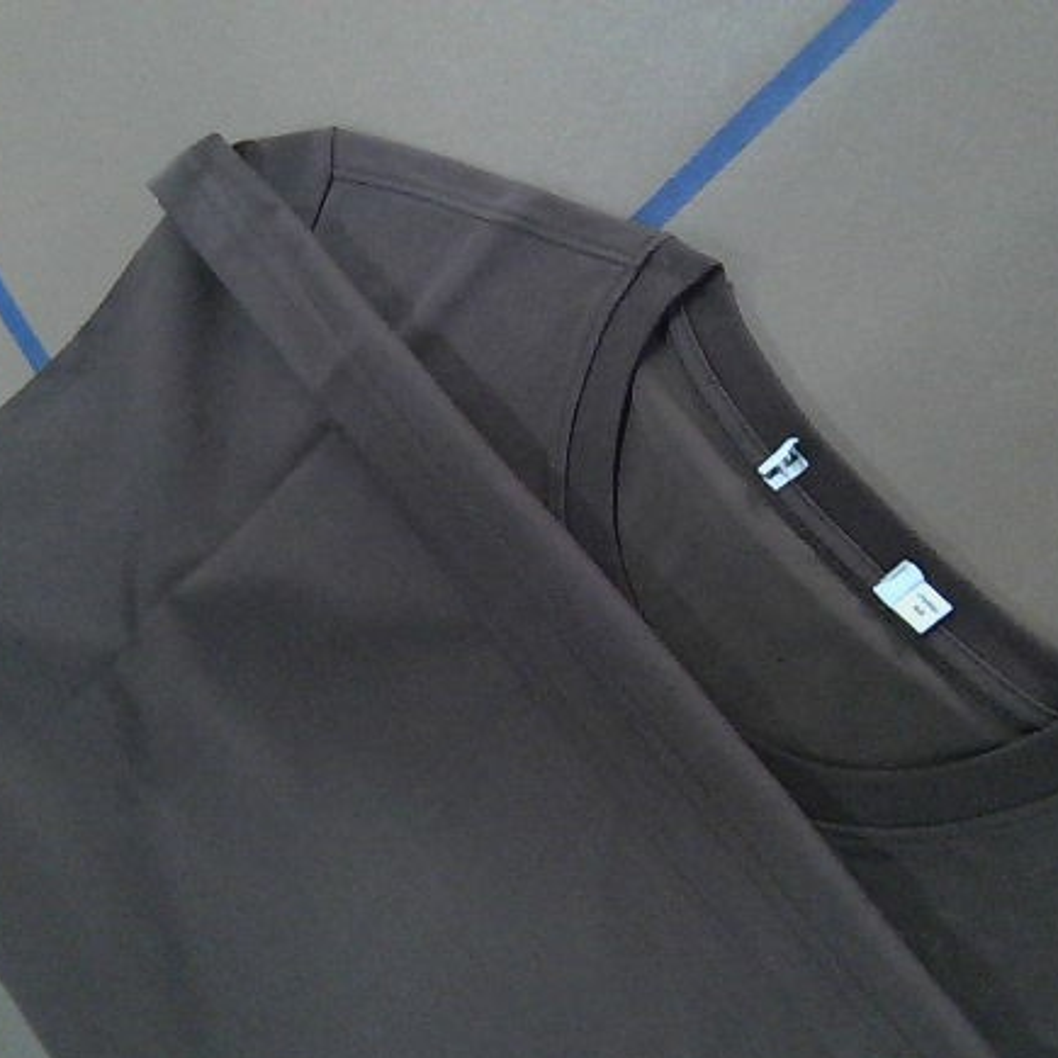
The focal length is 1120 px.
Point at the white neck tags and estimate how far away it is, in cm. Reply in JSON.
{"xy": [901, 597], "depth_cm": 31.7}
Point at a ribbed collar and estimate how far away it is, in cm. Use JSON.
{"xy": [691, 314], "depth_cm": 34.2}
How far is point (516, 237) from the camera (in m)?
0.37
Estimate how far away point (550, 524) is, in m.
0.36
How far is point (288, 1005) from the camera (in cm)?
39.9
